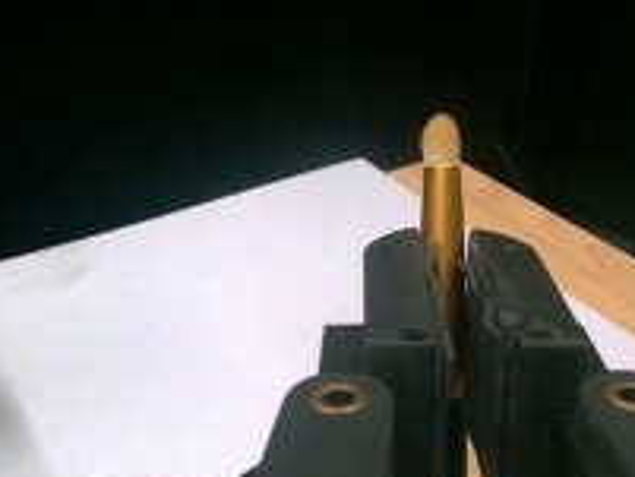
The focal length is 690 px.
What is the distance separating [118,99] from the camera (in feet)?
3.265

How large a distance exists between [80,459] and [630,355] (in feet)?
1.010

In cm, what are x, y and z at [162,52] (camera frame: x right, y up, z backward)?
(-21.7, 26.5, -100.4)

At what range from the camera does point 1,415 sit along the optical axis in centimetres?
38.0

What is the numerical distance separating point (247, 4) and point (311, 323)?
74.4 centimetres

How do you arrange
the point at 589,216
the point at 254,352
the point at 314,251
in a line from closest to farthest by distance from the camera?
the point at 254,352 → the point at 314,251 → the point at 589,216

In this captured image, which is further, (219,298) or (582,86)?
(582,86)

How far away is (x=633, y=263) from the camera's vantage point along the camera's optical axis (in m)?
0.505

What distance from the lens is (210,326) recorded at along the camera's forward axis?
0.433 m

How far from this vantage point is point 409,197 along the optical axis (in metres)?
0.567

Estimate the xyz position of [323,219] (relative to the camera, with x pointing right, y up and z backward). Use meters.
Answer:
(0.006, 0.015, -0.537)

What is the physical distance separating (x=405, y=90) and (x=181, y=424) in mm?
1046

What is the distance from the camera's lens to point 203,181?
113.3cm

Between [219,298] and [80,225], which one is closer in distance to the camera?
[219,298]

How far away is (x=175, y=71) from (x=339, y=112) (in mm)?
325

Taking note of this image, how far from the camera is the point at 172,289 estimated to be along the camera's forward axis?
46.7cm

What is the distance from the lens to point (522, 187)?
62.70 inches

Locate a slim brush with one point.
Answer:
(437,203)
